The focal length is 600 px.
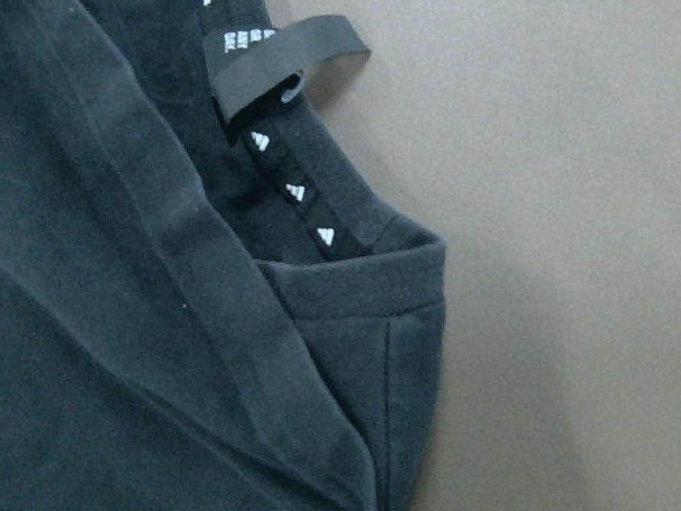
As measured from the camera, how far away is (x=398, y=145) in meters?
0.19

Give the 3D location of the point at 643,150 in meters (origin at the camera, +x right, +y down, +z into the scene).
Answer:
(0.088, -0.030, 0.177)

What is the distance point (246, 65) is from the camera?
0.603 feet

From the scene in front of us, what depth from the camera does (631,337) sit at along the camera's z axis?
0.17 metres

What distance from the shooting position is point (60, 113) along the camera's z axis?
0.19m

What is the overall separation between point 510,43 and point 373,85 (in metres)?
0.04

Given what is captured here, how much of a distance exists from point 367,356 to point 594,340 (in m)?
0.06

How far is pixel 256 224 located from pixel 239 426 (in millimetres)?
61

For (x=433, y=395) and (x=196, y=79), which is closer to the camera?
(x=433, y=395)

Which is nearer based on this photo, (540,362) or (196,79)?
(540,362)

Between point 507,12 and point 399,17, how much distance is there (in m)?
0.03

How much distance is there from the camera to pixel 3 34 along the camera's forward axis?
0.20 metres

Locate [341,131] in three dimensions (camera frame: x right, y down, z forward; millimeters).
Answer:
(0, -40, 193)

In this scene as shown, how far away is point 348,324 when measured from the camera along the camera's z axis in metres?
0.17

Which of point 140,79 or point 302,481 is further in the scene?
point 140,79

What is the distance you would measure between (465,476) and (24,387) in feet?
0.45

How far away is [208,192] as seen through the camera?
19.1 cm

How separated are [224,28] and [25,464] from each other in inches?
5.95

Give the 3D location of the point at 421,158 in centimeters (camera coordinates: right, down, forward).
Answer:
(2.5, -3.0, 18.8)

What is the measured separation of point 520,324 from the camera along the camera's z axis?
175 mm

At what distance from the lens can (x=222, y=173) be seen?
0.624 ft
